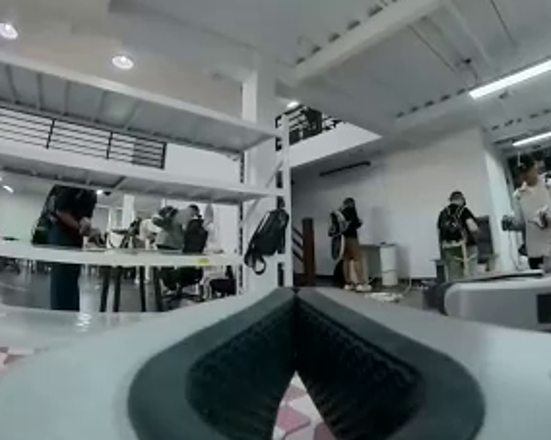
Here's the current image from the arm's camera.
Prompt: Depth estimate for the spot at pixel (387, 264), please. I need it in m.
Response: 4.80 m, roughly.

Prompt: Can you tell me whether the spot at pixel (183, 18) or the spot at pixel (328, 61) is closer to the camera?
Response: The nearer one is the spot at pixel (183, 18).

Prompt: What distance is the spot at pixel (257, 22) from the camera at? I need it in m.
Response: 2.16 m.

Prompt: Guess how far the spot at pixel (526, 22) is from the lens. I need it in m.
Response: Its depth is about 1.78 m.

